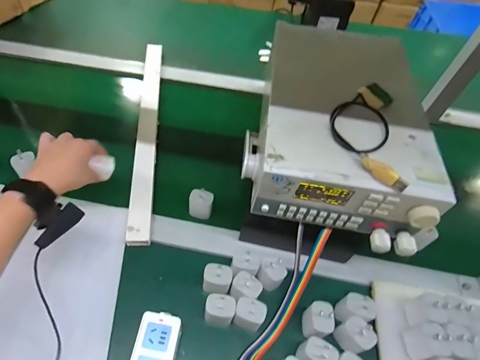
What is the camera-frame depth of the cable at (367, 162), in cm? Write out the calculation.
Edge pixels: (375, 83), (397, 191)
True size across the view ~ 14.1 cm
Size in pixels = sqrt((397 - 375)**2 + (191 - 83)**2) = 110 px
Focal length ~ 310 px
Depth = focal length * true size / size in pixels = 310 * 14.1 / 110 = 39.7 cm
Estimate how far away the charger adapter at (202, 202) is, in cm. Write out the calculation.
Edge pixels: (201, 188), (201, 219)
True size across the view ~ 5.5 cm
Size in pixels = 219 - 188 = 31 px
Depth = focal length * true size / size in pixels = 310 * 5.5 / 31 = 55.0 cm
